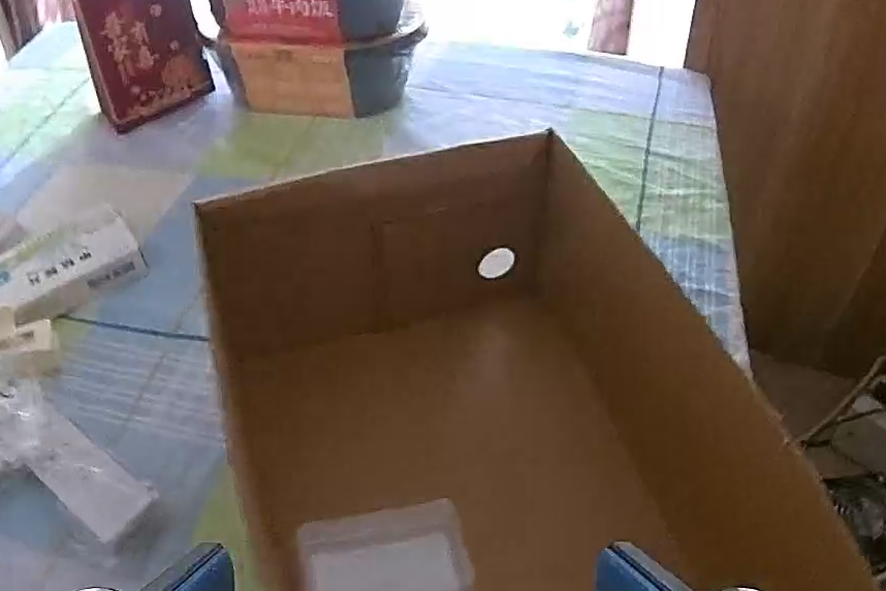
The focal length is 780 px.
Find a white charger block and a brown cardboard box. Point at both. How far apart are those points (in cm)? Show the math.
White charger block: pixel (394, 566), depth ≈ 39.3 cm
Brown cardboard box: pixel (566, 398), depth ≈ 46.7 cm
Gap in the image plane ≈ 13.4 cm
Depth gap = 46.7 - 39.3 = 7.4 cm
Straight-line distance = sqrt(gap in the image plane^2 + depth gap^2) = sqrt(13.4^2 + 7.4^2) = 15.3 cm
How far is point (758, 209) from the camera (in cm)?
84.3
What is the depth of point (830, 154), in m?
0.757
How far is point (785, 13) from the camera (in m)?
0.653
